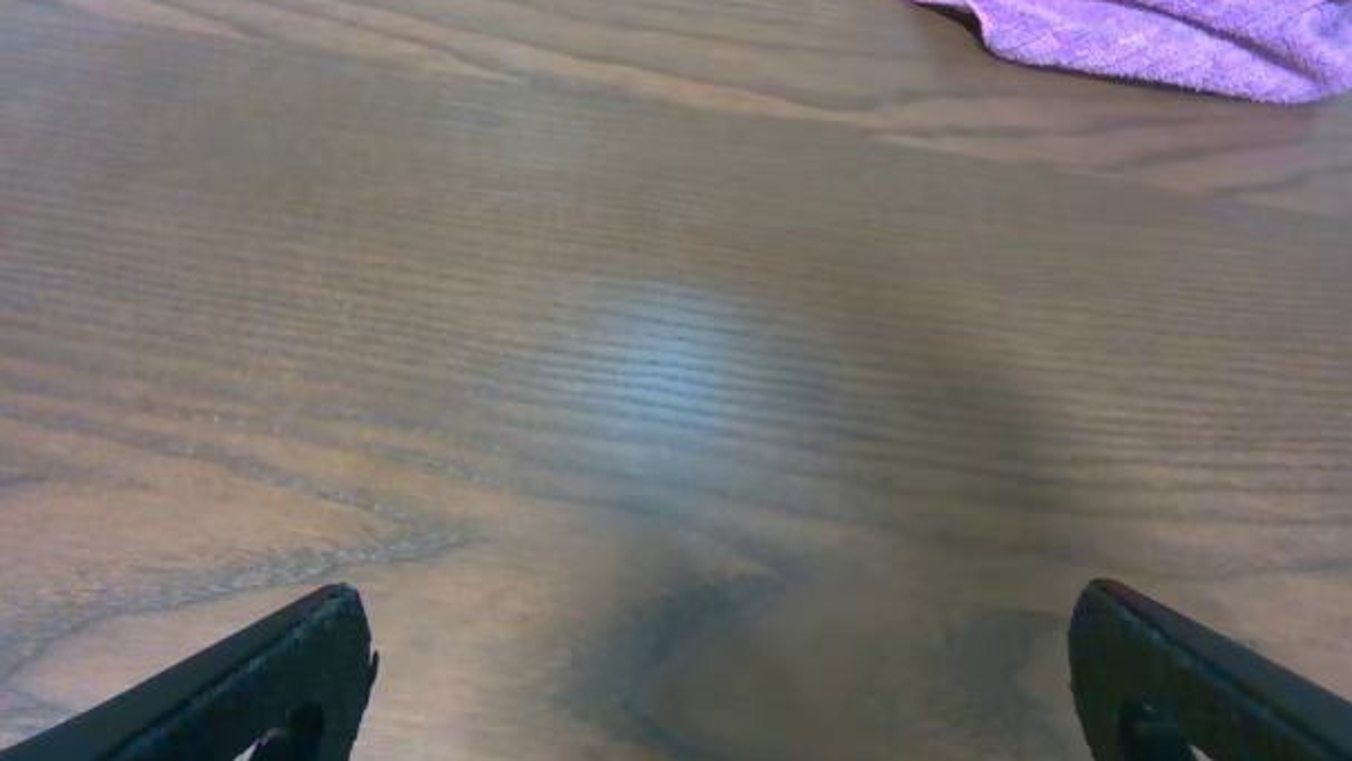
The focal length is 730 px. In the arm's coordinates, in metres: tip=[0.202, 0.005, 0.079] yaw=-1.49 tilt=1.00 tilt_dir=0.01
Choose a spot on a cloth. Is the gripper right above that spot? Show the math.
Cloth: pixel (1246, 36)
Spot straight below the gripper: (668, 729)
Error right in the image ≈ 0.235 m
Error up in the image ≈ 0.267 m
Image right, in the arm's axes = (cos(yaw), sin(yaw)) = (cos(-1.49), sin(-1.49)) = (0.081, -0.997)
Image up, in the arm's axes = (-sin(yaw), cos(yaw)) = (0.997, 0.081)
Move = error right · image right + error up · image up = 0.235 · (0.081, -0.997) + 0.267 · (0.997, 0.081) = (0.285, -0.213) m
Goal = tip + move = (0.202, 0.005) + (0.285, -0.213) = (0.487, -0.208) m
Length of the move = √(0.285² + (-0.213)²) = 0.356 m
Lined up (within 0.02 m)? 0.356 ≥ 0.02, so no
